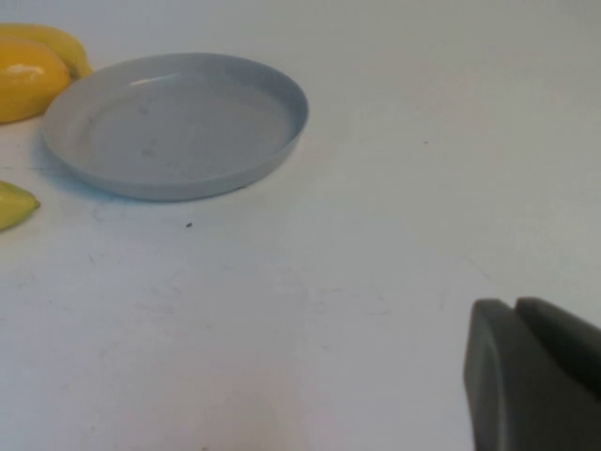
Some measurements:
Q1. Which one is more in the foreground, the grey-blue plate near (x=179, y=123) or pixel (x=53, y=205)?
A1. pixel (x=53, y=205)

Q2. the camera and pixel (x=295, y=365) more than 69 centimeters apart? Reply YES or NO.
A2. NO.

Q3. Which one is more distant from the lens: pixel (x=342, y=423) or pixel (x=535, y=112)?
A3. pixel (x=535, y=112)

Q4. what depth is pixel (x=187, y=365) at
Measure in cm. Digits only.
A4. 28.2

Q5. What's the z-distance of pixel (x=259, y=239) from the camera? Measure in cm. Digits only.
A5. 35.2

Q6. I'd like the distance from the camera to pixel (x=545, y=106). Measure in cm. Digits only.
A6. 48.3

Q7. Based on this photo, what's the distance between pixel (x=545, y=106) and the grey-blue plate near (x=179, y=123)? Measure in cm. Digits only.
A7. 30.3

